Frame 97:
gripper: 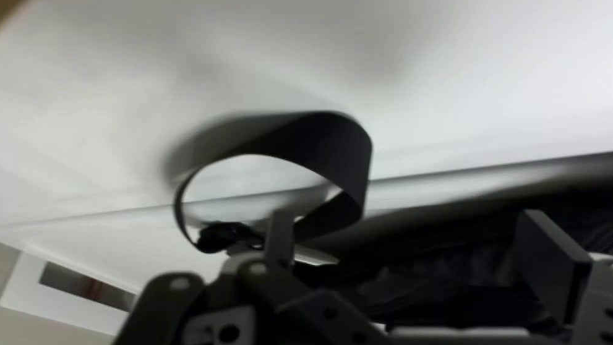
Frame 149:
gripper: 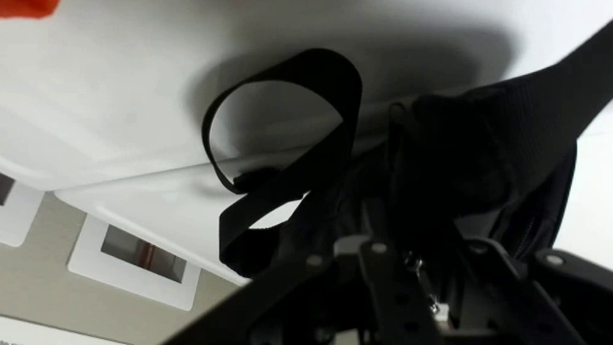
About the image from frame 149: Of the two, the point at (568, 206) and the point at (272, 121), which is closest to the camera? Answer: the point at (272, 121)
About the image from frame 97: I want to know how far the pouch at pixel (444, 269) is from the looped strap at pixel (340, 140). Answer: 162 millimetres
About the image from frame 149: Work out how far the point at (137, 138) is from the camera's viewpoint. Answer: 403 millimetres
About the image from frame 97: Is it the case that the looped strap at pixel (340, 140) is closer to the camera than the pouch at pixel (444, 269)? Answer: yep
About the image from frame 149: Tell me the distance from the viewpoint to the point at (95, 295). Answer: 690 millimetres
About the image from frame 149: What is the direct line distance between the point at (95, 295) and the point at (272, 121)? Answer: 500 millimetres
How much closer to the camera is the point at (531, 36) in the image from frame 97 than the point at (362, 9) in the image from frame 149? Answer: 60 millimetres
